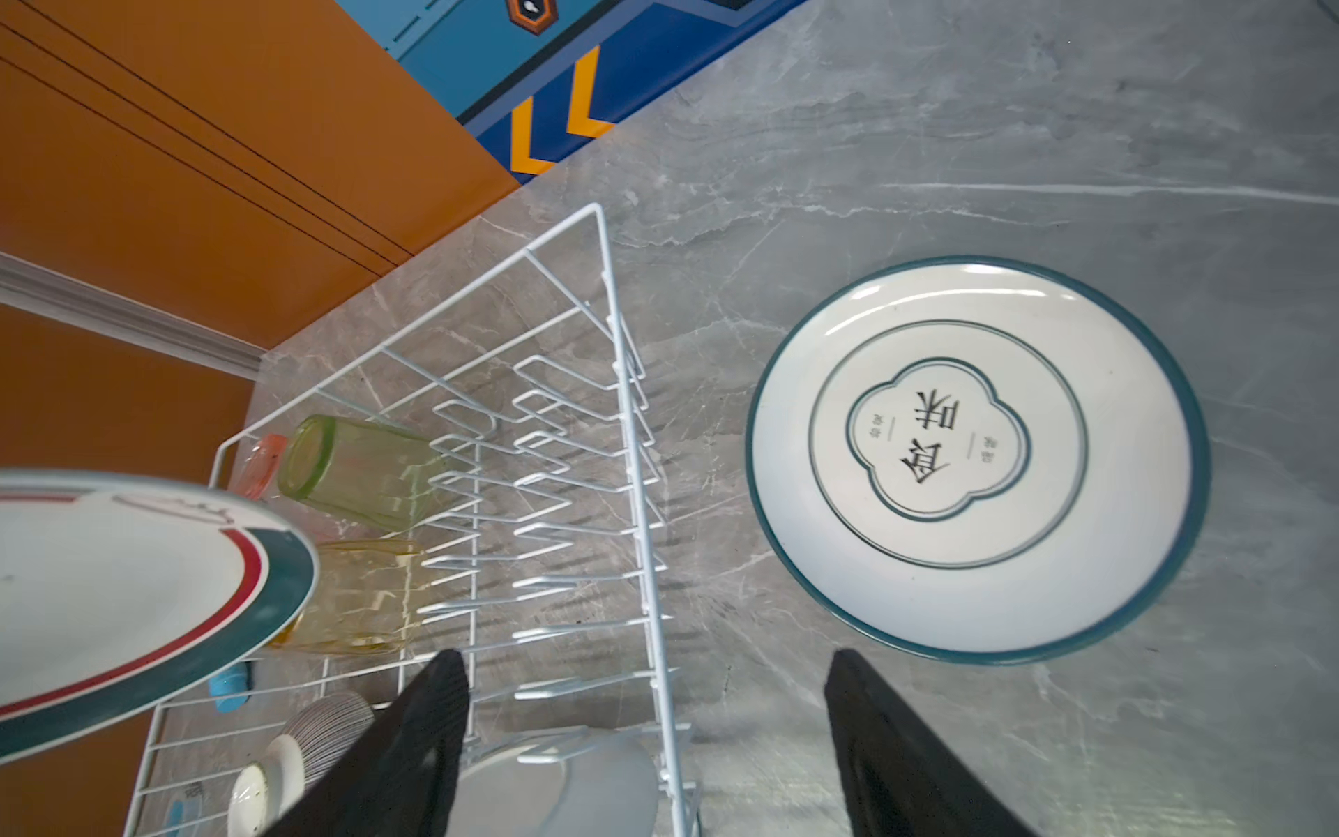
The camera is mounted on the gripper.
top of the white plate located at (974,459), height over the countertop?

About 0.033 meters

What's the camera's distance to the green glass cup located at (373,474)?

About 0.368 meters

